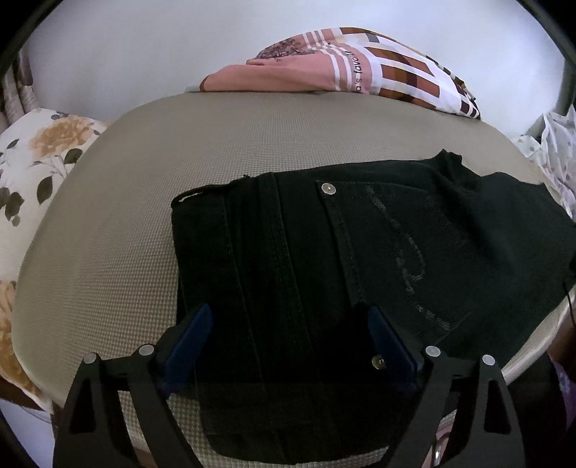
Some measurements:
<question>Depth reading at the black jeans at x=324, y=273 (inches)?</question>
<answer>4.7</answer>
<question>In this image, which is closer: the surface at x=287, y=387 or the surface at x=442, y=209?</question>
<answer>surface at x=287, y=387</answer>
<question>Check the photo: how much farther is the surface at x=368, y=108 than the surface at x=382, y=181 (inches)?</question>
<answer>6.3</answer>
